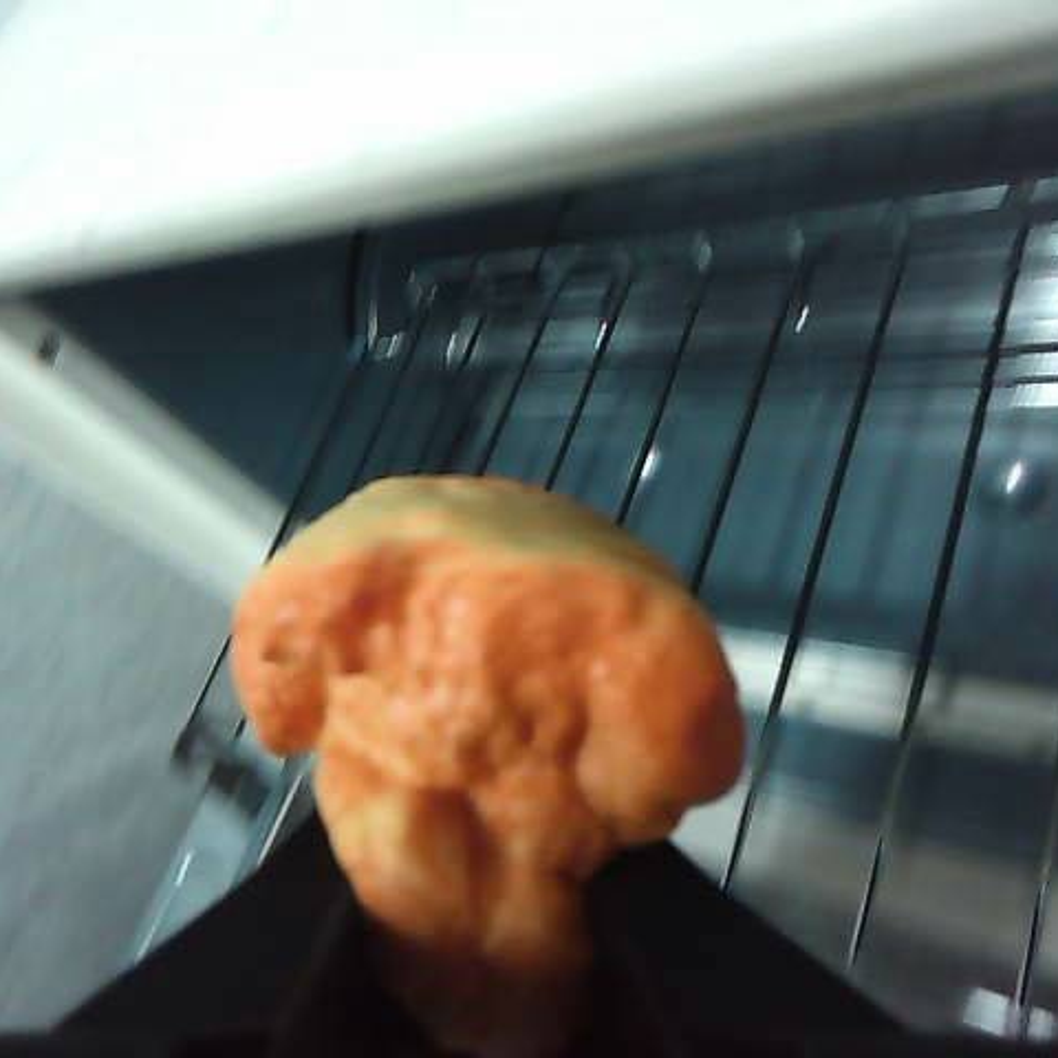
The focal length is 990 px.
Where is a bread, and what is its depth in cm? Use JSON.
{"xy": [508, 684], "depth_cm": 8.0}
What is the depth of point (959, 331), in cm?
26.0
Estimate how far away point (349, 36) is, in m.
0.124
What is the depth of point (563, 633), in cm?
8.1
